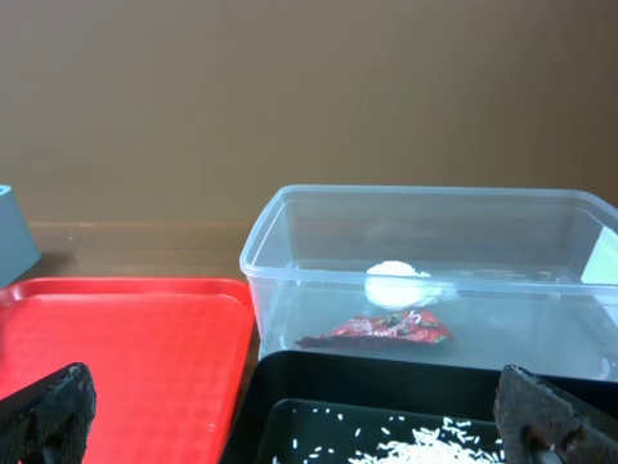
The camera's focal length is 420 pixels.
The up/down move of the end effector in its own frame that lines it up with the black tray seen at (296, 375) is 0.157 metres down.
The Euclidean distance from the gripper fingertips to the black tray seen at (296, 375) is 0.230 metres.
